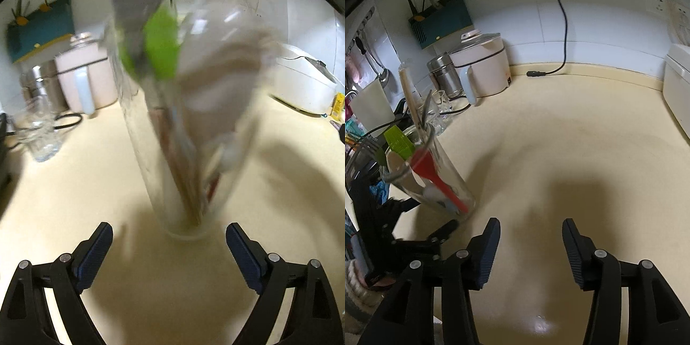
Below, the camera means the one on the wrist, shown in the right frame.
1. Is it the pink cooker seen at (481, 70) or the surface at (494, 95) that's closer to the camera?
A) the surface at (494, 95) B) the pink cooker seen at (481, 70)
B
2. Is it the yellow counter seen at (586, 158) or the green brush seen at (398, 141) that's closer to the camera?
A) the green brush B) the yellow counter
A
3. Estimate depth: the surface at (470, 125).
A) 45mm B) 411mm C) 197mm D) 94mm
B
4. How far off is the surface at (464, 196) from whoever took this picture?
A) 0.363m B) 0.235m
B
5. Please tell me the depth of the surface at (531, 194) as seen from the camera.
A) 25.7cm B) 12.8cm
A
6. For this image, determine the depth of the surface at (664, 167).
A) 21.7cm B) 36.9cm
A
